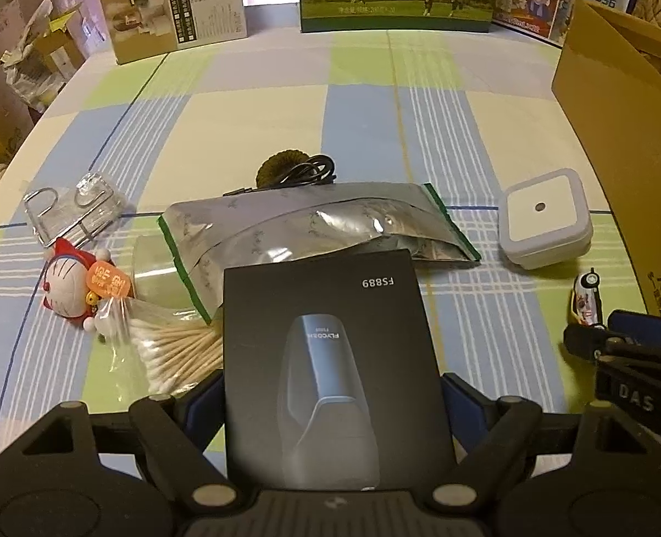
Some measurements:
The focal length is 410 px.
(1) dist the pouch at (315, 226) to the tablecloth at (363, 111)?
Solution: Estimated: 204 mm.
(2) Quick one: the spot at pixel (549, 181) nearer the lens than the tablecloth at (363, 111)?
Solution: Yes
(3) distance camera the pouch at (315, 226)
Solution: It's 208 mm away.
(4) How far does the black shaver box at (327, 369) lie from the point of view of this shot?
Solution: Roughly 135 mm from the viewpoint.
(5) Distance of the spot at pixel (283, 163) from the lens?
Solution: It's 299 mm away.
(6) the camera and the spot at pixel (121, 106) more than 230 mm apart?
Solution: Yes
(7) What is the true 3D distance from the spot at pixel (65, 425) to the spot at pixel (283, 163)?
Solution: Straight line: 253 mm.
